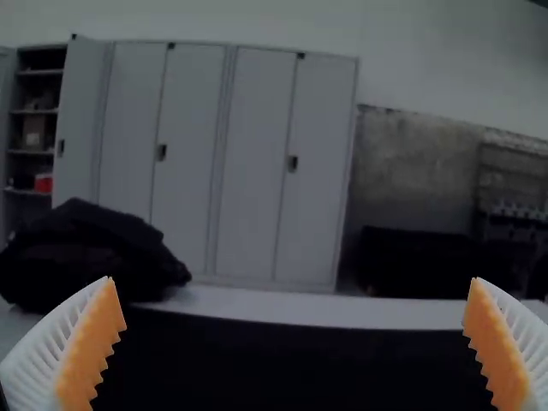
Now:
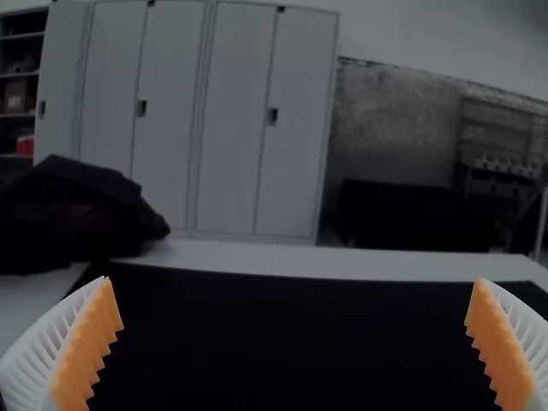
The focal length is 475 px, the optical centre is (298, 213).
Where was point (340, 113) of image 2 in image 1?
[360, 161]
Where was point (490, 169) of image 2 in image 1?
[508, 215]
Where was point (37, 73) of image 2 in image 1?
[56, 111]
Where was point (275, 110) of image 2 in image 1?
[295, 157]
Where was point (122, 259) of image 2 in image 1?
[143, 304]
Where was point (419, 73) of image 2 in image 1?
[438, 119]
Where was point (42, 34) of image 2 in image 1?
[60, 72]
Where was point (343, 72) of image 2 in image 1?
[363, 119]
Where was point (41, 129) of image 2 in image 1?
[60, 168]
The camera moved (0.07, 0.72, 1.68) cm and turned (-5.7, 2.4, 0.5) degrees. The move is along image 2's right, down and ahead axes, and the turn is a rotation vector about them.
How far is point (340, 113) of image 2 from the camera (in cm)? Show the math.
In image 1: (360, 161)
Lens distortion: small
Corrected for the turn = (360, 161) rotated by (5.7, -2.4, -0.5) degrees = (340, 112)
Parallax in y = 112 - 113 = -1 px, too small to triangulate
Depth by eye ~ 405.6 cm
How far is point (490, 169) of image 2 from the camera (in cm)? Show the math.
In image 1: (508, 215)
Lens distortion: too large to triangulate
Depth by eye ~ 409.2 cm
